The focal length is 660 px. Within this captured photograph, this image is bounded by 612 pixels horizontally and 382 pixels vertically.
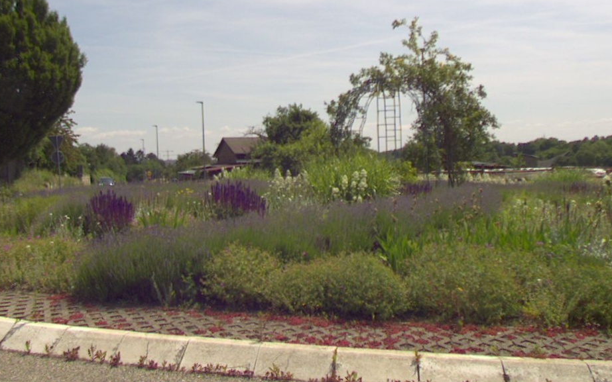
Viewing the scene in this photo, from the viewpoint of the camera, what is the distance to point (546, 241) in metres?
6.16

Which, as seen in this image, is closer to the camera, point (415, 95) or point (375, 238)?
point (375, 238)

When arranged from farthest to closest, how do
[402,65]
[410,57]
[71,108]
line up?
1. [71,108]
2. [410,57]
3. [402,65]

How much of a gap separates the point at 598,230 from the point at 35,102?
25.7m

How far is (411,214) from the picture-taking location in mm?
6967

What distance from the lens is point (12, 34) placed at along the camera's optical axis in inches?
1054

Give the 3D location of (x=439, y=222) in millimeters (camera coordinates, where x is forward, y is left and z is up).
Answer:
(7897, -1541, -343)

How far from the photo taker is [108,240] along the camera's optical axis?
25.1 ft

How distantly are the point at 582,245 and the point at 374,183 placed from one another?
4.11m

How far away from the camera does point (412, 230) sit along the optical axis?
268 inches

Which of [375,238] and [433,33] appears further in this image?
[433,33]

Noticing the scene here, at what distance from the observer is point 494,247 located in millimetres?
5760

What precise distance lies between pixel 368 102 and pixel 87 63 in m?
18.5

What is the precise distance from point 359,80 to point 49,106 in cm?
1829

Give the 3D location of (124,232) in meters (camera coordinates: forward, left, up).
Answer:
(7.20, 2.00, -0.45)

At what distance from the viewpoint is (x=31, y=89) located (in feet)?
89.2

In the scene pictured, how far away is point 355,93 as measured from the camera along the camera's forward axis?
50.3ft

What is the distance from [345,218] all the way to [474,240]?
1.21 m

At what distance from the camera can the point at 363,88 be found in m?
15.4

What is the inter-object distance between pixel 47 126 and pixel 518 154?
1553 inches

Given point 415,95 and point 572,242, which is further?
point 415,95

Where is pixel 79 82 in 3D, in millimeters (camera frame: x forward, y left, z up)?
(29606, 10477, 4896)

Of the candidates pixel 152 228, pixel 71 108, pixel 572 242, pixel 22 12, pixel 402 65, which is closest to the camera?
pixel 572 242
